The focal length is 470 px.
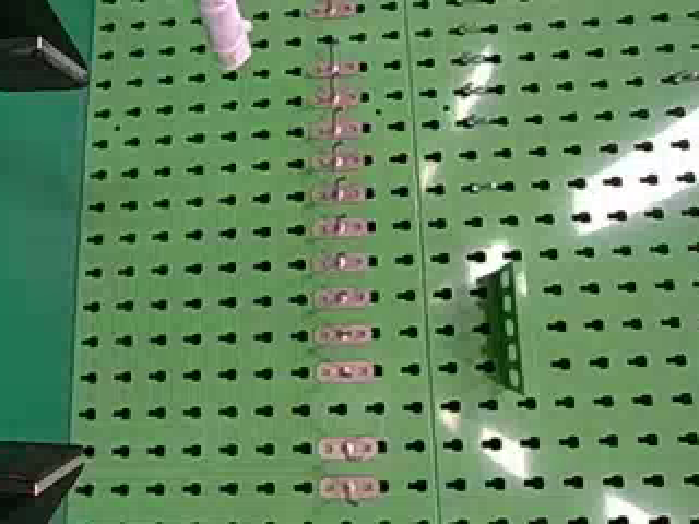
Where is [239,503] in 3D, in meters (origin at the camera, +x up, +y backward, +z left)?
(-0.321, -0.612, 0.147)

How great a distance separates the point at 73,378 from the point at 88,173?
0.305 meters

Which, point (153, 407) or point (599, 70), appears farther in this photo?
point (599, 70)

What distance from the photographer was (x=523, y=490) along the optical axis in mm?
619

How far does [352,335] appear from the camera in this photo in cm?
64.8

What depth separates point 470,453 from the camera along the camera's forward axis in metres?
0.626

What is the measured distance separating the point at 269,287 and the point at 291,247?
0.064 m

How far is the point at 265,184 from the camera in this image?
686 millimetres

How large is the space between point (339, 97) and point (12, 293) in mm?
513

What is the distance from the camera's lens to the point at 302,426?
63.0 centimetres

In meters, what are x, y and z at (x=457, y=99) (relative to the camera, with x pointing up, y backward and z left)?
(0.240, -0.708, -0.158)

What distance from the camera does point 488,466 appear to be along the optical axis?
62.4 centimetres

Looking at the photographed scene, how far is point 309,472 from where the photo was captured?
62.0cm

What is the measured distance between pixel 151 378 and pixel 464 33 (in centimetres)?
69.3

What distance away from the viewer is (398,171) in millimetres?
690

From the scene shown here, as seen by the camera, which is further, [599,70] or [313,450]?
[599,70]

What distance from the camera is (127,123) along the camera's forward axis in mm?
702

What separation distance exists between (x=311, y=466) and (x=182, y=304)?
11.18 inches

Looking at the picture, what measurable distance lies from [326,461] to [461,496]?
0.592 ft

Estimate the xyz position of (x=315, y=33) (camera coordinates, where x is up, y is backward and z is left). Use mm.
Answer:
(353, -727, 53)

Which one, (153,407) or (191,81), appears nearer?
(153,407)
